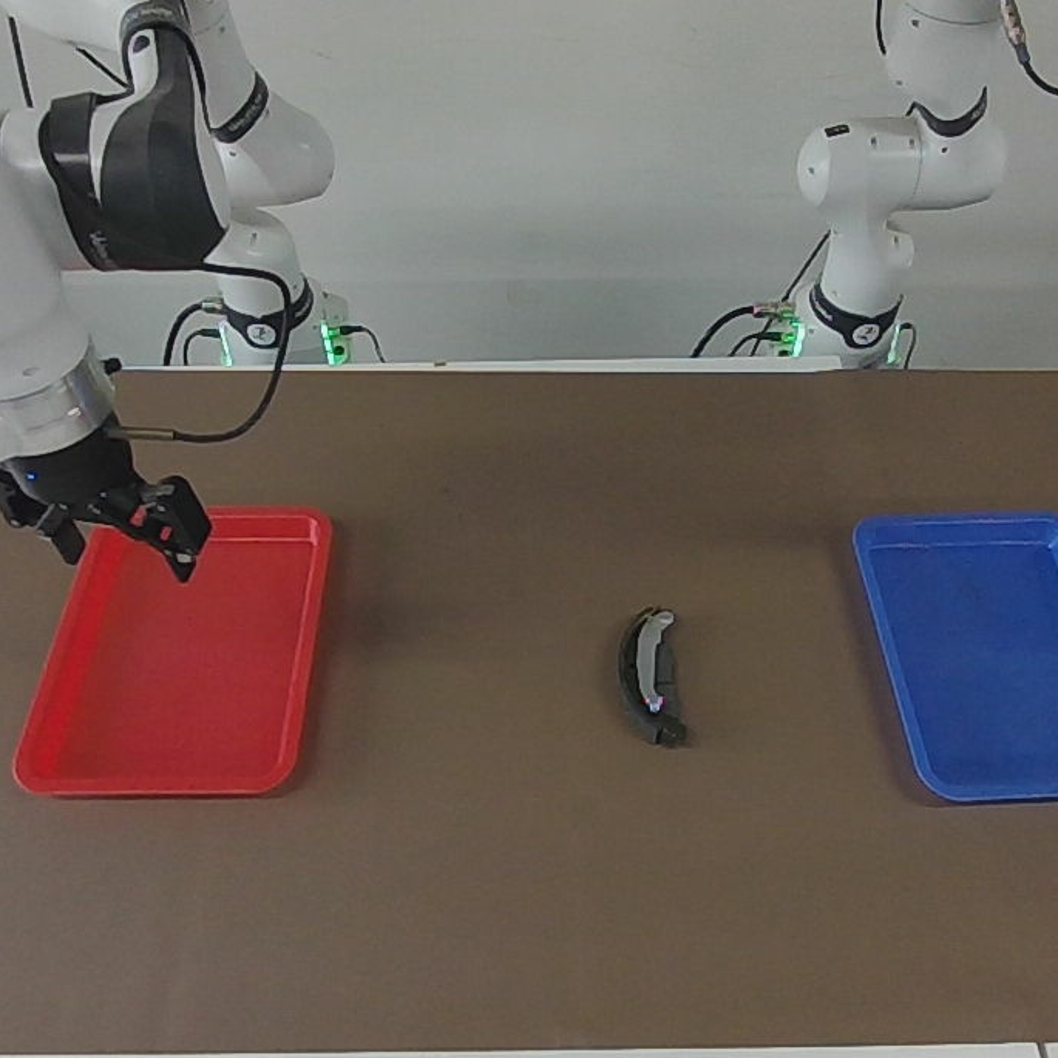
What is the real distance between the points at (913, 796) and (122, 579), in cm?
85.6
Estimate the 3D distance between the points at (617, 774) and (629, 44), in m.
1.201
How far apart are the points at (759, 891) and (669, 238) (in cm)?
133.3
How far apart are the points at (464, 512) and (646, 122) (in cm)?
90.3
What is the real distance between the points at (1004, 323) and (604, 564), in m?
1.415
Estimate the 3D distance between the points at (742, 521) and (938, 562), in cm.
22.4
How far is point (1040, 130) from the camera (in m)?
1.682
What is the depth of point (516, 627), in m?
1.017
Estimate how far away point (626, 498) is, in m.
1.125
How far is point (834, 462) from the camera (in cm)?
116.6
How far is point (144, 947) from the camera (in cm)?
82.5
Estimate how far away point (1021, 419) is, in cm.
121.2
